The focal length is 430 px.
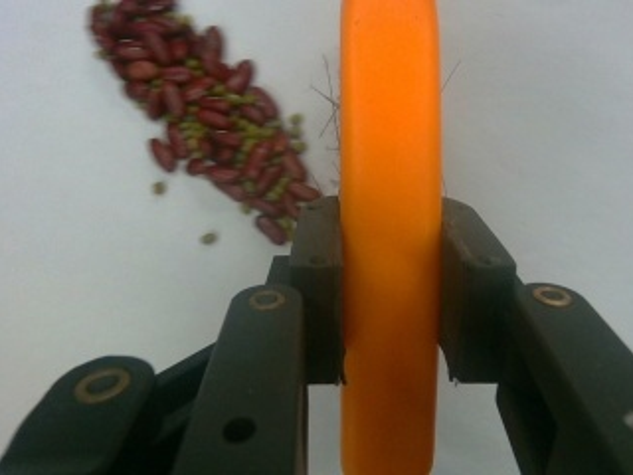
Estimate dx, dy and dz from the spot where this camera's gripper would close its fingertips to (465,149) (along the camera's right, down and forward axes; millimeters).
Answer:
(43, -42, 60)

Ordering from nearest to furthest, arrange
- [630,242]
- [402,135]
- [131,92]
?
[402,135], [630,242], [131,92]

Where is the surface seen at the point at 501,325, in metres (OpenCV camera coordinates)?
(0.034, 0.016, 0.076)

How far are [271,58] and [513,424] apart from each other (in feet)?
0.53

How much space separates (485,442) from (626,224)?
107mm

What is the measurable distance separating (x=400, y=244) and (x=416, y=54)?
37 millimetres

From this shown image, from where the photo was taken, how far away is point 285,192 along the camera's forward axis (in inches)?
7.10

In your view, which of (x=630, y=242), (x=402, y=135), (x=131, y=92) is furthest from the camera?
(x=131, y=92)

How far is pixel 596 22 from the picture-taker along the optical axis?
0.16m

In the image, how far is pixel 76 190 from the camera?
0.644ft

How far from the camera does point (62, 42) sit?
0.19m

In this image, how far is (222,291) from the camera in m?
0.19

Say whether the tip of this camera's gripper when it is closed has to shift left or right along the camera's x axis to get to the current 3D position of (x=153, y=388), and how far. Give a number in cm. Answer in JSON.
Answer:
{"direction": "left", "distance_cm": 4.1}

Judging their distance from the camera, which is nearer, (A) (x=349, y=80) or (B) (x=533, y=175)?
(A) (x=349, y=80)

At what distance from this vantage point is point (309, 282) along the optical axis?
3.03 inches

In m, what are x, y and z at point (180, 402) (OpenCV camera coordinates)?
(-0.021, 0.026, 0.068)

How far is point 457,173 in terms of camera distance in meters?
0.17

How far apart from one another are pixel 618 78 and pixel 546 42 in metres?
0.03

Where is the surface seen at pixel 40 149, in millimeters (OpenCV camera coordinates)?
(-120, -39, 198)

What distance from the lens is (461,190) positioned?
17.2 centimetres

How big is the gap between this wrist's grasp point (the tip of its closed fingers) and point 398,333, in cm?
2.8

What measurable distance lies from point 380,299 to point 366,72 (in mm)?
44

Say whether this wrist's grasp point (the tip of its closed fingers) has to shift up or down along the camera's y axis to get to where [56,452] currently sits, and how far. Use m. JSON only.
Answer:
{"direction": "down", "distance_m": 0.018}

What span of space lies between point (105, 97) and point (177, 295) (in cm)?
9.1

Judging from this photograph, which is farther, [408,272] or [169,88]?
[169,88]

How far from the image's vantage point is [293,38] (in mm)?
179

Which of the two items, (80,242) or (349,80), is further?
(80,242)
